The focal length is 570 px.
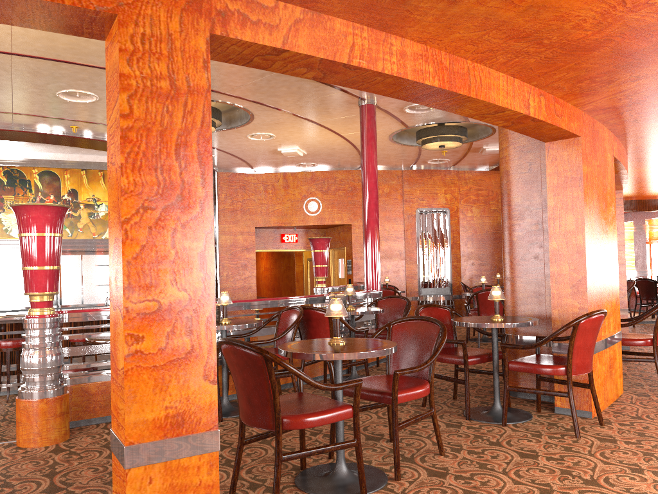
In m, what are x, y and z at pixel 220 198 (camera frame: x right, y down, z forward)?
(-2.19, -1.14, 11.46)

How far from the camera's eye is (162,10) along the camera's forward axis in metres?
2.11

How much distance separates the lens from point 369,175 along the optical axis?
6982mm

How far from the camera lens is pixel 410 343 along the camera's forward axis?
3604 mm

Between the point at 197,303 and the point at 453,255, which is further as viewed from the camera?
the point at 453,255

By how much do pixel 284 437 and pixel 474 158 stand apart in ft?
27.6

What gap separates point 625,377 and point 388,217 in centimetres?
672

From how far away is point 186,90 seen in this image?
2.15 meters

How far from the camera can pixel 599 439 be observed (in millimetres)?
3628

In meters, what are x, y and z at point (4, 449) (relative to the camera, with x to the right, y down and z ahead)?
(-2.14, 1.28, 3.76)

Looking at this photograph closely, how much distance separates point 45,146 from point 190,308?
30.4 feet

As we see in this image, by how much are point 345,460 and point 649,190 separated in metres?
8.12

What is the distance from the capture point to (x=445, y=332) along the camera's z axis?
3375 millimetres

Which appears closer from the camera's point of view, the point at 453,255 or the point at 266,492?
the point at 266,492

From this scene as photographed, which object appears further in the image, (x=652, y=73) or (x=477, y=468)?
(x=652, y=73)

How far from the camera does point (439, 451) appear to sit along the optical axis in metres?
3.40

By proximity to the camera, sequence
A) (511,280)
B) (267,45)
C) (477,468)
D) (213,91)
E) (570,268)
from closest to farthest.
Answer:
(267,45) < (477,468) < (570,268) < (511,280) < (213,91)

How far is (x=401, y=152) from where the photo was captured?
33.8 ft

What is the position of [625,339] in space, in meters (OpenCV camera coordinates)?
(2.61, 0.75, 5.02)

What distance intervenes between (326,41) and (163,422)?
5.62ft

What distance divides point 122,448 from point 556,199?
3.53 metres

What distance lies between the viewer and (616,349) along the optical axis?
4.75 meters

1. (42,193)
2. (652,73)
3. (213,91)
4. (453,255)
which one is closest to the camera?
(652,73)
